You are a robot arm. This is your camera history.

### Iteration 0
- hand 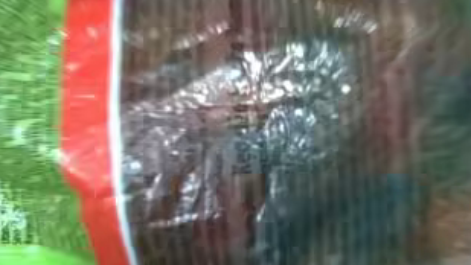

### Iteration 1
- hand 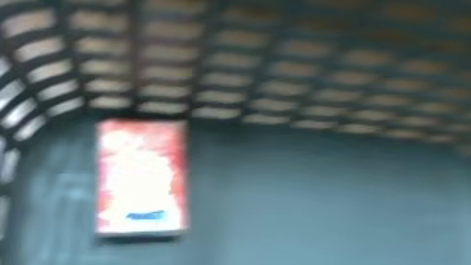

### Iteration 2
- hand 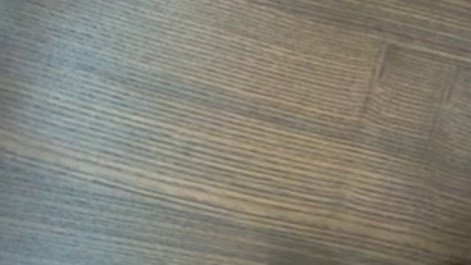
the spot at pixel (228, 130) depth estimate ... 23.6 cm.
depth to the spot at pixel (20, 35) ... 23.4 cm.
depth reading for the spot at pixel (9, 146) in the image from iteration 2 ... 23.7 cm.
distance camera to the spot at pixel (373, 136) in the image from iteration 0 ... 10.3 cm.
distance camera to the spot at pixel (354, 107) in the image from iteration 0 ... 10.4 cm.
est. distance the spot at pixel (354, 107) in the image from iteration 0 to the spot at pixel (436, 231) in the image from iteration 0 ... 3.2 cm.
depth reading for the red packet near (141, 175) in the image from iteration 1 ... 31.9 cm.
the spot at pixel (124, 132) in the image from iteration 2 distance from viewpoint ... 23.6 cm.
